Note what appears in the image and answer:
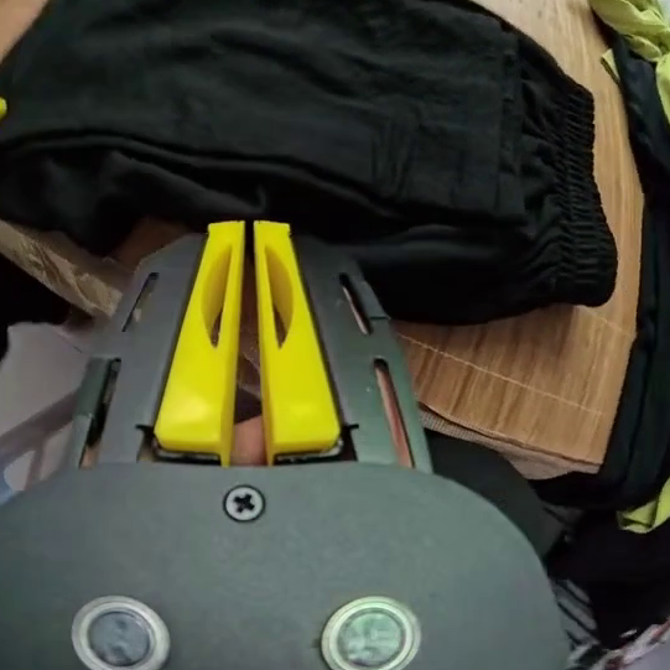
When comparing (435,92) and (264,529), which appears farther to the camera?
(435,92)

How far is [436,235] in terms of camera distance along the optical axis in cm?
20.0

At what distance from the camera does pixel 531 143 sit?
21.2cm

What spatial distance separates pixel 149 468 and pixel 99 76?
27.2cm

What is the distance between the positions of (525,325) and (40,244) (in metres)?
0.381

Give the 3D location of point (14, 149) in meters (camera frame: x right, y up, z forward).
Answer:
(-0.222, 0.118, 0.146)

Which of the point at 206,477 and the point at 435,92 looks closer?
the point at 206,477

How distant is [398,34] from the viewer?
19.7cm

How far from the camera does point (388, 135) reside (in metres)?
0.195

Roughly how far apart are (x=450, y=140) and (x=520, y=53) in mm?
132

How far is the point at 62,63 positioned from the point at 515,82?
0.364 metres

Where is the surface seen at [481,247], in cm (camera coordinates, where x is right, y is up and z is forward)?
(9.2, 4.9, 20.5)

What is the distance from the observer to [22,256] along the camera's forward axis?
22.1 centimetres

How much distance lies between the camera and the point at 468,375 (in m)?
0.251

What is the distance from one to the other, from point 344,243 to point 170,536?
181 millimetres

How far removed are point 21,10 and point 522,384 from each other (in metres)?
0.630

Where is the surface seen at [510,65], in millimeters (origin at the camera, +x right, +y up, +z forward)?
(154, 195, 205)

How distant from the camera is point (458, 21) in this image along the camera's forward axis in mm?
197

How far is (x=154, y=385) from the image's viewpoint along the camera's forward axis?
6.6 cm

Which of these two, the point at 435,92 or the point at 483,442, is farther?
the point at 483,442

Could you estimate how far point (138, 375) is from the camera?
0.067 m
